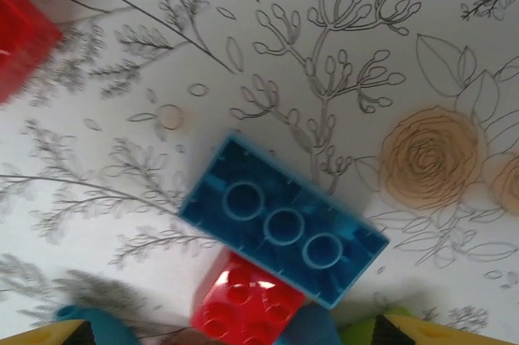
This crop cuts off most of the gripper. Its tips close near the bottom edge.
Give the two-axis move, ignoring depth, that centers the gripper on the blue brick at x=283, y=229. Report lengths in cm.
right by 1.7 / up by 1.0
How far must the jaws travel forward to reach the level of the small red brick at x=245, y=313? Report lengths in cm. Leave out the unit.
3.2
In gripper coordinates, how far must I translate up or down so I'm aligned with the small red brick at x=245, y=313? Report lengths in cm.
down by 2.2
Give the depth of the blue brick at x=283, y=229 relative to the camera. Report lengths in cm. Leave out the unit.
12.2
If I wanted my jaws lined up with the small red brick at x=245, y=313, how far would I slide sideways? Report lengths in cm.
right by 0.5
